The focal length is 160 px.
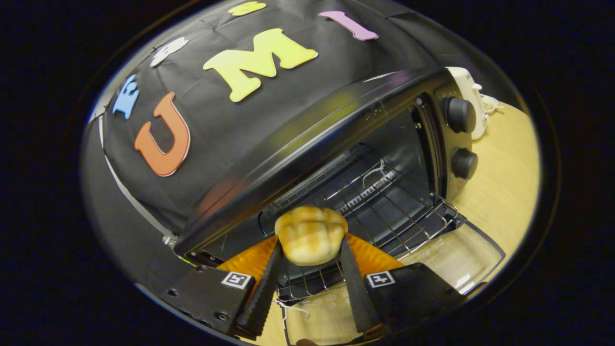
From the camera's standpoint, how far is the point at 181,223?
504 mm

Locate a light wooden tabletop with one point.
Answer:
(504, 182)

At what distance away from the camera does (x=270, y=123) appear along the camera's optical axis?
16.83 inches

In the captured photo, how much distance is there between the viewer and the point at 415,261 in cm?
13.5

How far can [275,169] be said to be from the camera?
7.7 cm

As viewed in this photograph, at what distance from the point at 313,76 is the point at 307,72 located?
0.026 metres

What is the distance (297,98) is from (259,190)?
17.24 inches

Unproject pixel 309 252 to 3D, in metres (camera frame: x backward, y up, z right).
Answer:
(-0.112, -0.066, -0.002)

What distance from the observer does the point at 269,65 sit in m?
0.362

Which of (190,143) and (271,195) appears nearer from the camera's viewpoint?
(271,195)

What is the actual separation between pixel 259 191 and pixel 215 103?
19.83 inches

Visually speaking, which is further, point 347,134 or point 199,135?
point 199,135

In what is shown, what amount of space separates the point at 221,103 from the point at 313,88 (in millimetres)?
297

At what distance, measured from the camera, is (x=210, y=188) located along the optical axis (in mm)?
468

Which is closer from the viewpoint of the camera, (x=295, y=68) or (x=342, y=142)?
(x=342, y=142)

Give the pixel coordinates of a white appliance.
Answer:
(473, 98)

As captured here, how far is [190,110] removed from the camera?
1.205 feet

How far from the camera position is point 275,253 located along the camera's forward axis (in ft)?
0.356

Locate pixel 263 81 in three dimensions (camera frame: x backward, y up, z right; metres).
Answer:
(-0.380, 0.348, -0.150)
